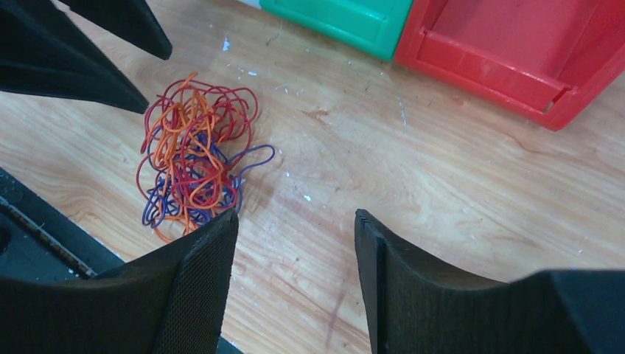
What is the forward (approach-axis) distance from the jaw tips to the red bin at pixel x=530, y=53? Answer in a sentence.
The forward offset of the red bin at pixel x=530, y=53 from the gripper's fingertips along the gripper's axis is 142 millimetres.
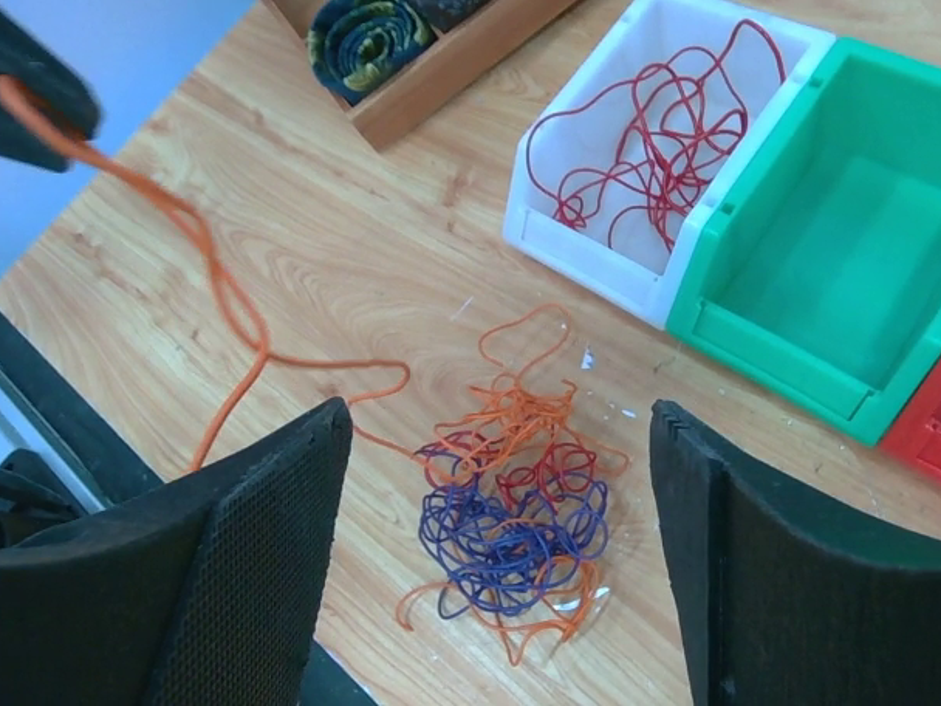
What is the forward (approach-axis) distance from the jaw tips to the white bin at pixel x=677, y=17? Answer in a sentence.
The forward offset of the white bin at pixel x=677, y=17 from the gripper's fingertips along the gripper's axis is 327 millimetres.
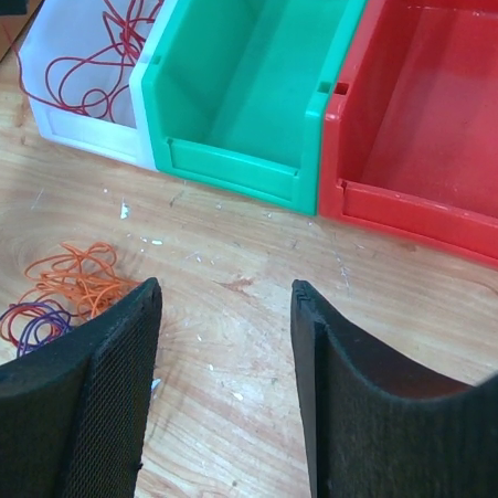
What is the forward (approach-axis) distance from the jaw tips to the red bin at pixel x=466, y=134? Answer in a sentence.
The forward offset of the red bin at pixel x=466, y=134 from the gripper's fingertips along the gripper's axis is 154 millimetres.
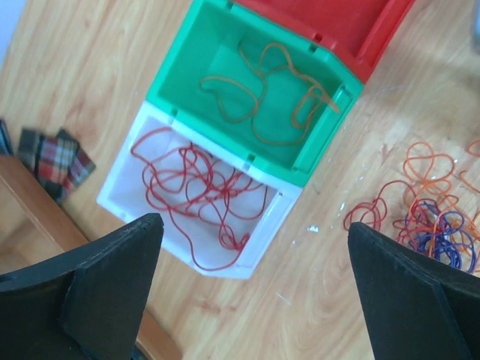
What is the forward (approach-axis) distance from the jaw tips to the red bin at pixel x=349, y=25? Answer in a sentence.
The forward offset of the red bin at pixel x=349, y=25 from the gripper's fingertips along the gripper's axis is 275 millimetres.
